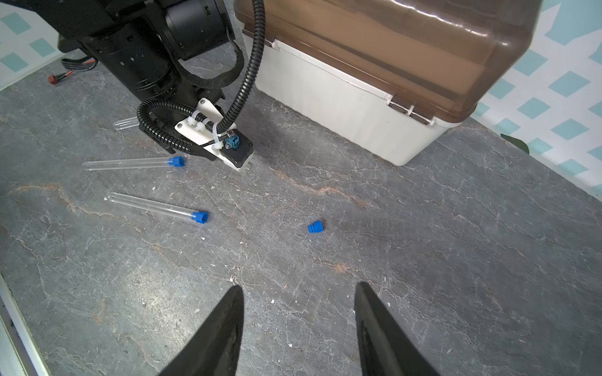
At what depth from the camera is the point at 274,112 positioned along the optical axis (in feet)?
1.33

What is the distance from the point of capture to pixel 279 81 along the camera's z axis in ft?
1.18

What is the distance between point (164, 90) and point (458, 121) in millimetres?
330

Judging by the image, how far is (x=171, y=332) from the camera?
0.27 m

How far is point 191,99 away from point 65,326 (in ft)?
1.05

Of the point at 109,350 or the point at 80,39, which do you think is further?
the point at 109,350

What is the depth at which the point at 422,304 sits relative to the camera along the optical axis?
29.4 cm

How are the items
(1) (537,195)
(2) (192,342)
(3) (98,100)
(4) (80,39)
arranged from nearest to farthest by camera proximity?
(2) (192,342)
(4) (80,39)
(1) (537,195)
(3) (98,100)

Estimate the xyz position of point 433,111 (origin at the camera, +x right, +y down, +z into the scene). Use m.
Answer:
(0.159, -0.076, 0.243)

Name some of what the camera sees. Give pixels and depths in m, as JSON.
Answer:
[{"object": "loose stopper", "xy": [315, 227], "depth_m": 0.319}]

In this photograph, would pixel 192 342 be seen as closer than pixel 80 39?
Yes

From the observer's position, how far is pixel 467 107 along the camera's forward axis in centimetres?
23.0

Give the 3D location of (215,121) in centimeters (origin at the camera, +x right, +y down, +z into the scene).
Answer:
(-10.0, -7.1, 26.3)

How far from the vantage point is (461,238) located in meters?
0.33

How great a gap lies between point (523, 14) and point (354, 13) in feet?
0.48

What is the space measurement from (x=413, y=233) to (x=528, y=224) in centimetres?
19.3

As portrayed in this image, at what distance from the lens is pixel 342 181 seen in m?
0.36

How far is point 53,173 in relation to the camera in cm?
35.0
